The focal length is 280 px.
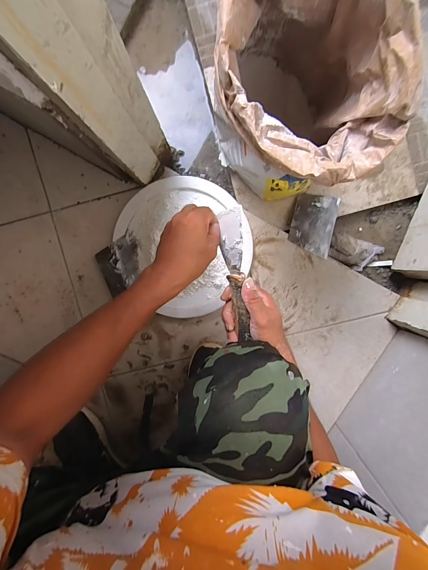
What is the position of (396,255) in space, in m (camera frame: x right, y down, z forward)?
(0.431, -0.071, 0.656)

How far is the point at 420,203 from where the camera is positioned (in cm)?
62.9

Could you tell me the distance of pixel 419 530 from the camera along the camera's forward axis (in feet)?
1.261

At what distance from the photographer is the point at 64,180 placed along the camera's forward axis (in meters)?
0.626

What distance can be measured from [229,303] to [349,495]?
25.8cm

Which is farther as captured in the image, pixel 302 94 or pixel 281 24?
pixel 302 94

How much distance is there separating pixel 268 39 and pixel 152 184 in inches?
12.99

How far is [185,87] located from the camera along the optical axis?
682 mm

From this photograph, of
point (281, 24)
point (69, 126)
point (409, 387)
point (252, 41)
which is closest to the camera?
point (69, 126)

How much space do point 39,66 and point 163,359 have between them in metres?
0.557

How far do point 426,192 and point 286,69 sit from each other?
1.332ft

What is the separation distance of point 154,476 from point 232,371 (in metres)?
0.165

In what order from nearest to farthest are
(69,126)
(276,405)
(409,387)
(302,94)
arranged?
(276,405)
(69,126)
(409,387)
(302,94)

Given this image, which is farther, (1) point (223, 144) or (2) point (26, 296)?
(2) point (26, 296)

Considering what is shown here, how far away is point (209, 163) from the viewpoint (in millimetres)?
683

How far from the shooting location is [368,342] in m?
0.637

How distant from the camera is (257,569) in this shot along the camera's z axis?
7.14 inches

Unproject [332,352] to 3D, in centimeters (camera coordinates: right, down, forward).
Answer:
(27.4, 15.5, 64.0)

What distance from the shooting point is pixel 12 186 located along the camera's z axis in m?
0.627

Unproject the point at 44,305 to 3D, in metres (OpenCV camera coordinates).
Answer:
(-0.404, 0.050, 0.655)

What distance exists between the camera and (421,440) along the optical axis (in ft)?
1.461

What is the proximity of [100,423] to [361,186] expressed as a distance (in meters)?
0.838

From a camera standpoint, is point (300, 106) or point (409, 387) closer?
point (409, 387)
